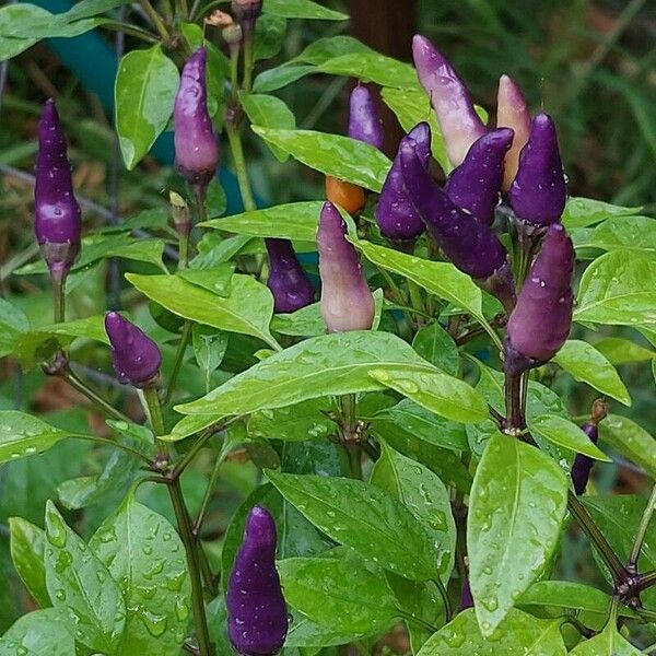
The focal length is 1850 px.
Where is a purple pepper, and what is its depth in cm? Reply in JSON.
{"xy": [56, 197], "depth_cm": 46.9}
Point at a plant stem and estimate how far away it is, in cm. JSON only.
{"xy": [597, 538], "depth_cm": 39.1}
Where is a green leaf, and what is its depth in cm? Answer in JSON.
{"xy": [309, 374], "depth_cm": 36.1}
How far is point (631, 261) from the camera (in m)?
0.393
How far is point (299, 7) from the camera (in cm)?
52.2
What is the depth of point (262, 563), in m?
0.382
